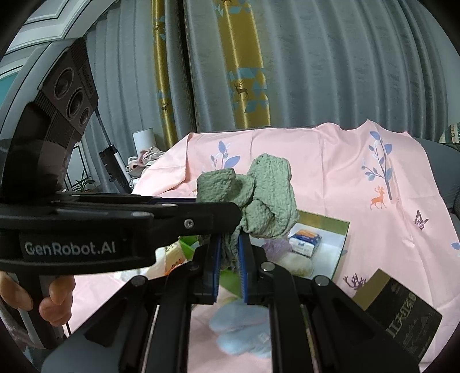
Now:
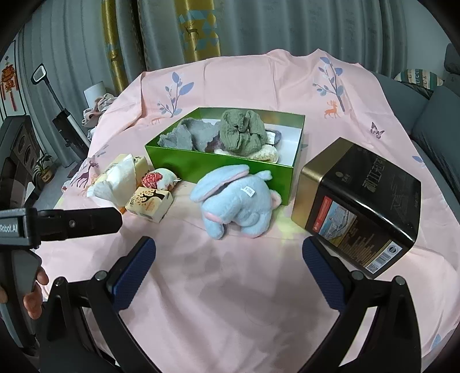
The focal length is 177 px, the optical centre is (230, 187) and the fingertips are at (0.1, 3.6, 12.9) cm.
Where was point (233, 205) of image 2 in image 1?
[246, 347]
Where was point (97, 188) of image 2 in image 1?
[124, 273]
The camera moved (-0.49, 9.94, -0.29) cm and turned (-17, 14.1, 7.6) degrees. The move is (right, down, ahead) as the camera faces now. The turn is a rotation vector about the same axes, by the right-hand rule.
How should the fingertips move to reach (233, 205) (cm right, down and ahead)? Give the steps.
Same point in image 1: (246, 347)
Lens distortion: too large to triangulate
Depth by eye ~ 16.8 cm
Right of the camera = (x - centre x) * depth / focal length = (233 - 230) * 16.8 / 177 = 0.3 cm
Down from the camera = (y - centre y) * depth / focal length = (205 - 187) * 16.8 / 177 = 1.7 cm
From the fingertips = (right, down, depth) - fingertips = (0.3, 1.7, 16.8) - (0.1, 3.6, 12.9) = (0.2, -1.9, 3.9) cm
Between the fingers? no
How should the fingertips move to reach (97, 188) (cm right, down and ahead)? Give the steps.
Same point in image 1: (124, 273)
Lens distortion: too large to triangulate
Depth by eye ~ 22.4 cm
Right of the camera ~ -21.5 cm
Down from the camera ~ 0.2 cm
From the fingertips = (right, down, depth) - fingertips = (-21.5, 0.2, 22.4) - (0.1, 3.6, 12.9) = (-21.6, -3.4, 9.5) cm
Between the fingers? no
